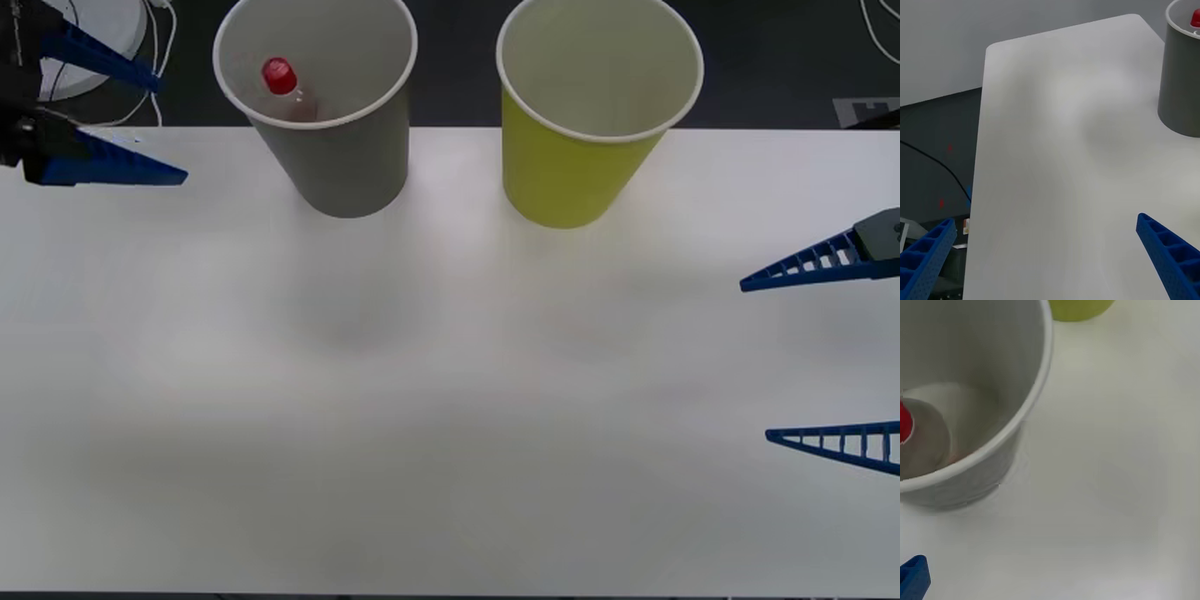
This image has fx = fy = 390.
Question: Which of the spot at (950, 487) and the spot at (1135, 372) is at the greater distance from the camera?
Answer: The spot at (1135, 372) is further.

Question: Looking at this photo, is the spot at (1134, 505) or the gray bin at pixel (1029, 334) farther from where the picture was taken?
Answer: That's the spot at (1134, 505).

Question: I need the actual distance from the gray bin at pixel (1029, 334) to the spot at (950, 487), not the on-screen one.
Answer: It's about 12.7 centimetres.

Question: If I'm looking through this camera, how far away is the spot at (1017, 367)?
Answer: Estimated at 36.0 centimetres.

